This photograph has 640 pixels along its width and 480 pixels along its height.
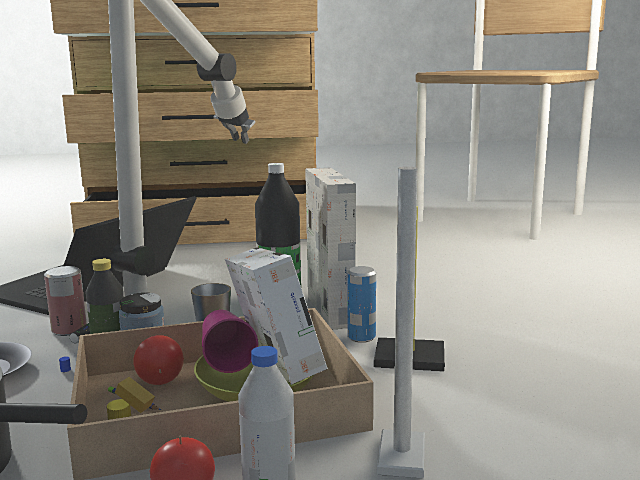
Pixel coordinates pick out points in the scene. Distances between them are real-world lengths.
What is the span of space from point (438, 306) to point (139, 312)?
0.622 metres

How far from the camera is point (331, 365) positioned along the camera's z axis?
1.113 m

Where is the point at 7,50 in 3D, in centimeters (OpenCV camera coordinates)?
(-169.9, -103.0, 365.9)

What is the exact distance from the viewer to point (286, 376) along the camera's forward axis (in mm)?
948

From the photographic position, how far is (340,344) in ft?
3.459

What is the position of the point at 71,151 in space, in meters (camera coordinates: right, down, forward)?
(-1.417, -0.504, 3.836)

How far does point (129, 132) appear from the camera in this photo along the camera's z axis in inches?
49.48

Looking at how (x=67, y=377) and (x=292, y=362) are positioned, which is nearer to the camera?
(x=292, y=362)

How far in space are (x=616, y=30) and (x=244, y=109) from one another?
331.9cm

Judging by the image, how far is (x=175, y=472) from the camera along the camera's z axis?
2.523ft

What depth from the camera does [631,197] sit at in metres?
2.459

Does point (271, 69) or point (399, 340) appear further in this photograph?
point (271, 69)

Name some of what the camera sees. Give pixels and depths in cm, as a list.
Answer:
- can (65, 299): 127.0 cm

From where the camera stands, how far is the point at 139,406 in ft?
3.172

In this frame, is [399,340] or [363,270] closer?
[399,340]

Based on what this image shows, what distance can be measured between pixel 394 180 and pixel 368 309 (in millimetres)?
1693

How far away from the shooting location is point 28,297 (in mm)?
1468

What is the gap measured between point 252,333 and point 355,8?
315.8 cm
